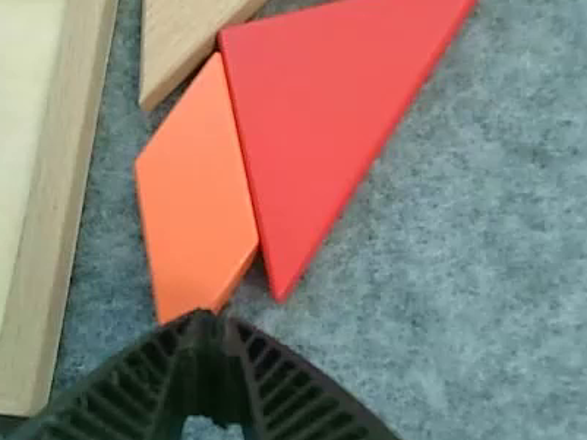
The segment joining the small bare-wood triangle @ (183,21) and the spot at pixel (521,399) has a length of 11.5 centimetres.
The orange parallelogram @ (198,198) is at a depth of 14.6 centimetres.
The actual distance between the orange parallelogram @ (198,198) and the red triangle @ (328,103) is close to 3.7 centimetres.
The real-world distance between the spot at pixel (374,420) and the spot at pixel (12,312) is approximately 8.7 centimetres.
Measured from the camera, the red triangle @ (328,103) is 15.0 centimetres away.
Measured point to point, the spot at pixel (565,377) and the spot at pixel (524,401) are 1.0 centimetres apart.
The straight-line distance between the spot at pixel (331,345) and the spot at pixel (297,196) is 3.4 centimetres.
